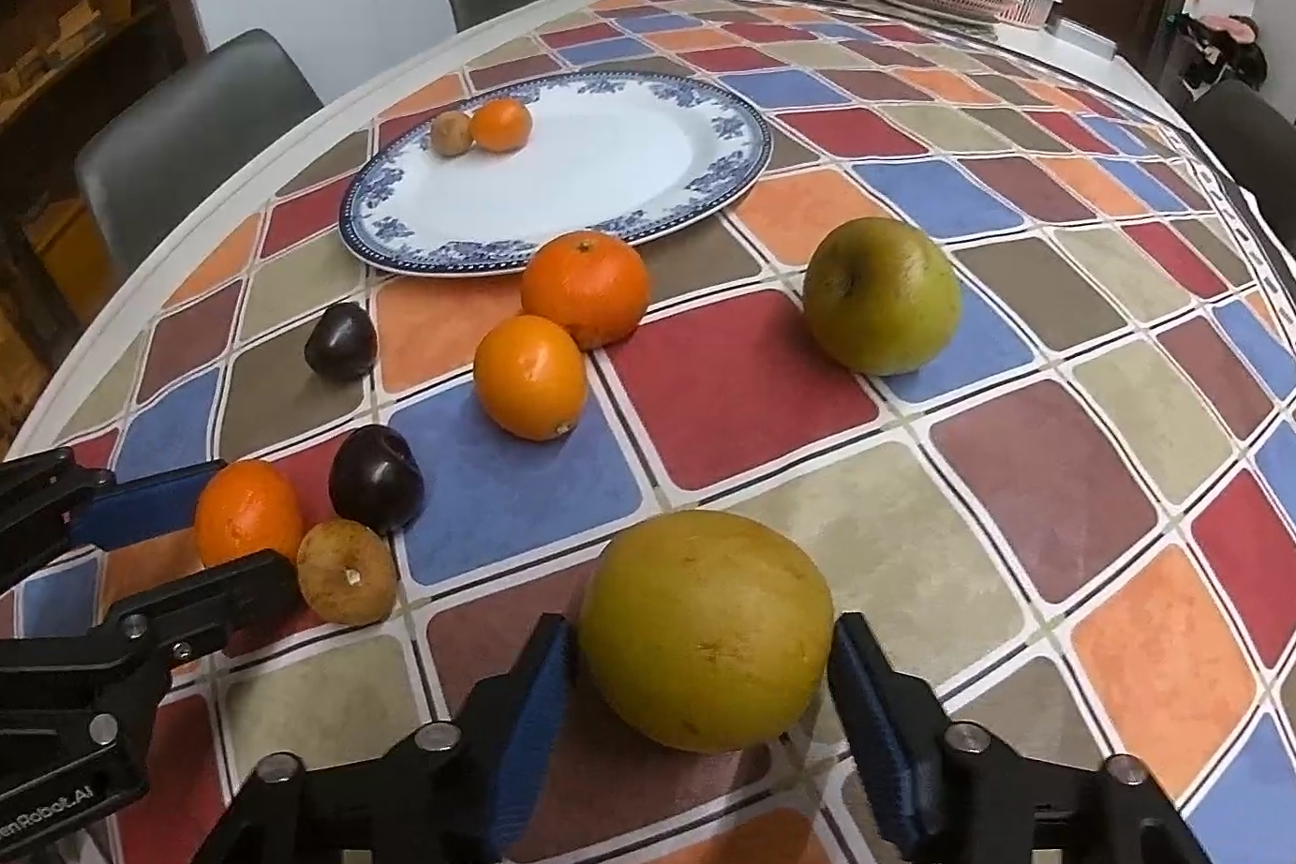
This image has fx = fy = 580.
In a NumPy image array indexed as img[row, col] with row 0 at the top, is the row index of the green pear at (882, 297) smaller than that of the small brown fruit at (346, 572)?
Answer:
yes
If the robot collected items in top-down order as shown in the photo, which of the small brown fruit at (346, 572) or the green pear would be collected earlier?
Answer:
the green pear
Keeping the green pear visible while masking the small brown fruit at (346, 572), from which side of the image should a card slide in: right or left?
Answer:
left
If this image were split down the middle into two tiles, which tile would hold the green pear, right or left?
Answer:
right
If a label said the small brown fruit at (346, 572) is longer than the green pear, would the label be inaccurate?
Answer:
yes
Would the green pear fit inside a box that only just holds the small brown fruit at (346, 572)?
Answer:
no
